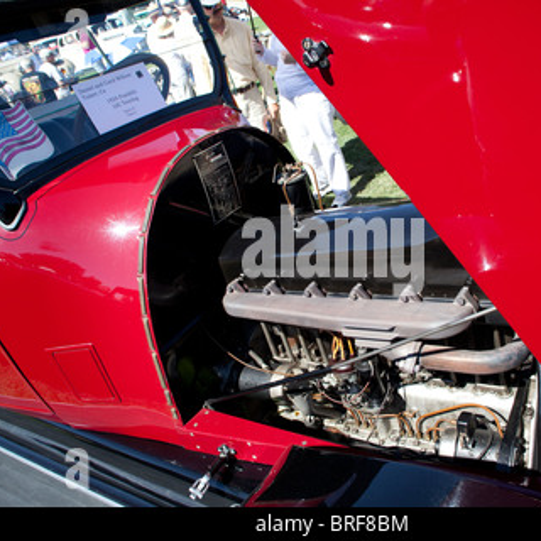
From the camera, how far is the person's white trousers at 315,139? About 361.5cm.
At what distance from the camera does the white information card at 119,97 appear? About 177.8cm.
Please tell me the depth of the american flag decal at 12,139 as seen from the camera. About 157.3cm.
